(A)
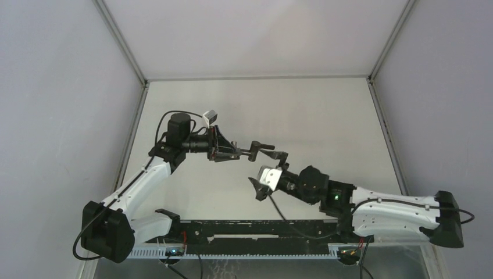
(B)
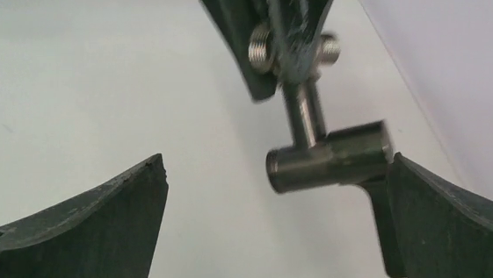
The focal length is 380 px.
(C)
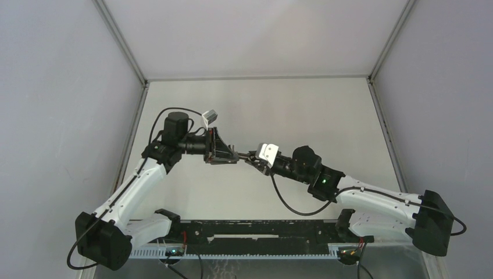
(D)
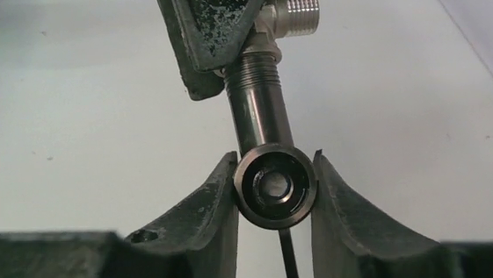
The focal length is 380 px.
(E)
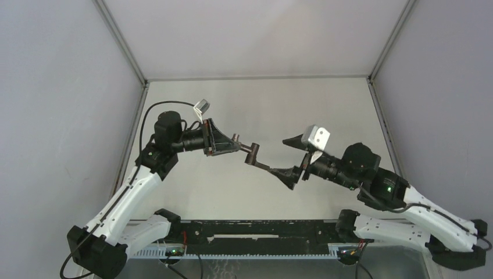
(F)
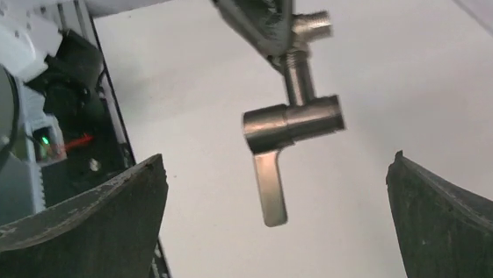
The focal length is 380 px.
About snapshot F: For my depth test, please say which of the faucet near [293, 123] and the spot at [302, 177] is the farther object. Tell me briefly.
The spot at [302, 177], I'd say.
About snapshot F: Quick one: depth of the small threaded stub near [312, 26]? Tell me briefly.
Approximately 9.9 inches.
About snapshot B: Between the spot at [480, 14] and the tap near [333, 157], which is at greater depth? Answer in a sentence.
The farther one is the spot at [480, 14].
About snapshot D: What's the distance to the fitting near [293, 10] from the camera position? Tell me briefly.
Looks like 5.3 inches.
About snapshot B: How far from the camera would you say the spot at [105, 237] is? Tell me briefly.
Depth: 3.9 inches.
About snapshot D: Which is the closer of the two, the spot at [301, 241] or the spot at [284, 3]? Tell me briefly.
The spot at [284, 3], I think.
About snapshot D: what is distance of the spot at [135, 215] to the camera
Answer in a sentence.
The spot at [135, 215] sits about 14.0 inches away.
